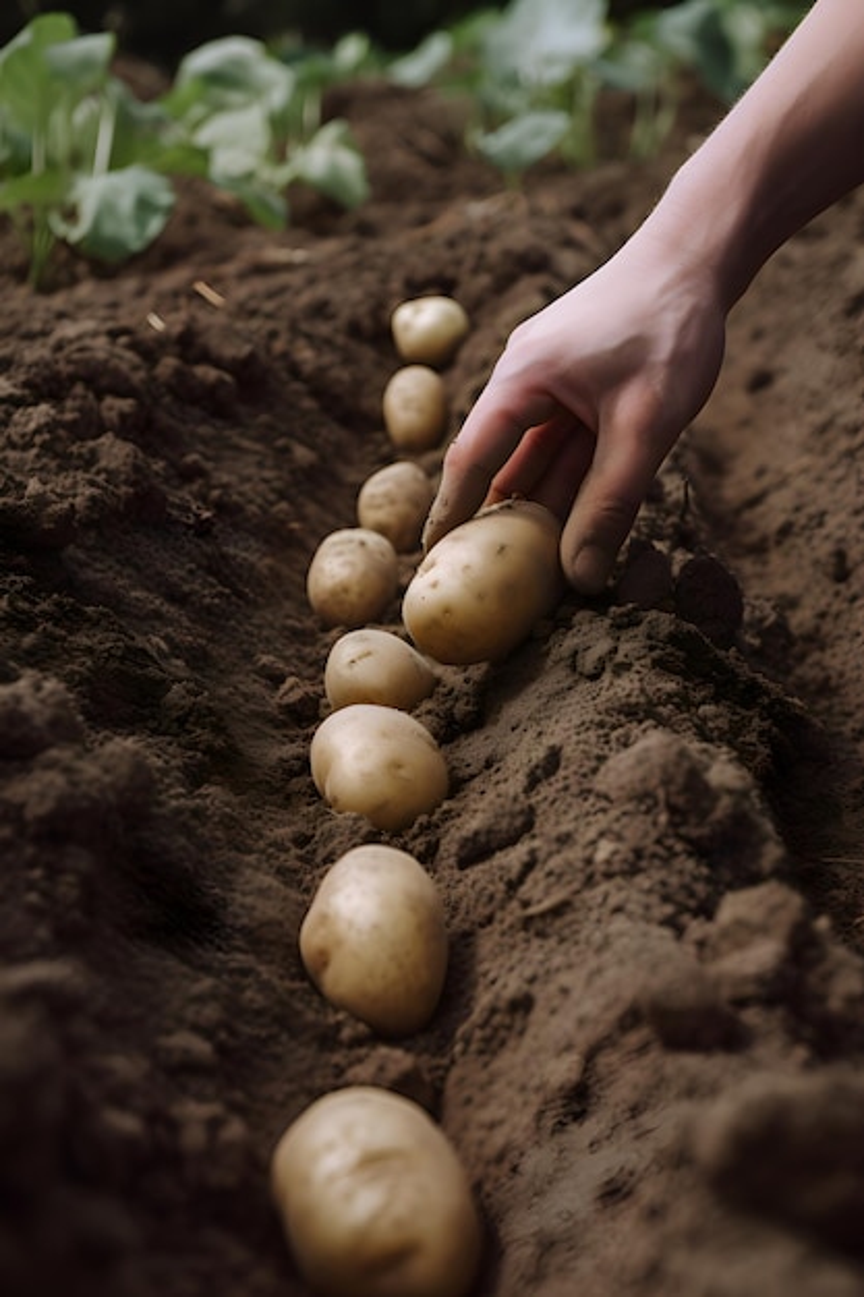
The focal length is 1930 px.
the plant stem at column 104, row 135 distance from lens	142 centimetres.
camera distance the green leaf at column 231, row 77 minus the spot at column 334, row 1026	67 centimetres.
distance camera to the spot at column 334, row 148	151 centimetres.
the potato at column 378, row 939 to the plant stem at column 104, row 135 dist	79 centimetres.
